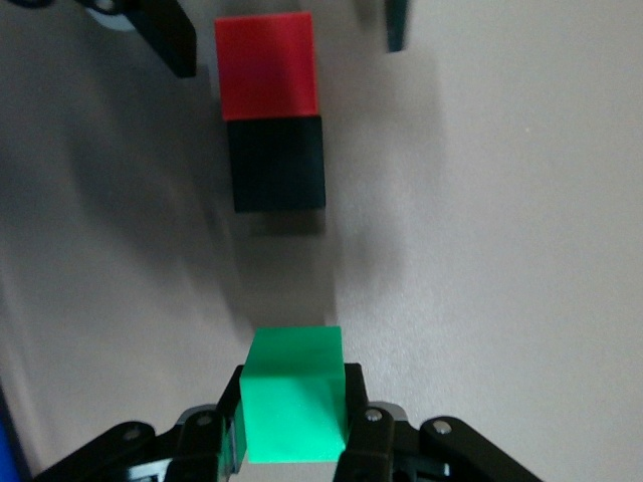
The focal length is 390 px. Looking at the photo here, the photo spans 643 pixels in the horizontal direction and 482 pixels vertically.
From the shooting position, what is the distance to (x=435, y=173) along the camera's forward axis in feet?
0.588

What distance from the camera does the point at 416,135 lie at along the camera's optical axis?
6.95 inches

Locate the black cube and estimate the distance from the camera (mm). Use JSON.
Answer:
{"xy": [278, 163], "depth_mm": 150}

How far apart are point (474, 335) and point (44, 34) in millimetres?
241

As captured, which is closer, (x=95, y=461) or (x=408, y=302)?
(x=95, y=461)

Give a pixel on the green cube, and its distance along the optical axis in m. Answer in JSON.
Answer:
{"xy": [294, 393], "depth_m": 0.124}

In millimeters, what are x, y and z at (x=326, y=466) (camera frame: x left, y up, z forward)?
(-1, -117, 202)

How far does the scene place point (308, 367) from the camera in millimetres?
129

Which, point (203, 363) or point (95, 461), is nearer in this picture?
point (95, 461)

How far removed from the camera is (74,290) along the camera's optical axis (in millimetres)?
187

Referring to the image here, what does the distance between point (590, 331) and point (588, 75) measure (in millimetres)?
121

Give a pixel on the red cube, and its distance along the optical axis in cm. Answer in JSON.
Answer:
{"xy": [265, 66], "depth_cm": 14.1}

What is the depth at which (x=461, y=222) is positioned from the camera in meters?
0.183

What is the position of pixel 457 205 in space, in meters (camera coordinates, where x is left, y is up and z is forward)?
(-0.063, 0.017, 0.182)

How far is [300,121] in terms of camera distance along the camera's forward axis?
0.146m

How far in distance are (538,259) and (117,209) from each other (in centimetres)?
20.1

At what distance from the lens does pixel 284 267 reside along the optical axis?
18.6 cm

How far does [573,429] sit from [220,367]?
0.603 feet

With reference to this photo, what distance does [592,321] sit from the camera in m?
0.190

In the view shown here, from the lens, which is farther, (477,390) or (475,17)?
(477,390)
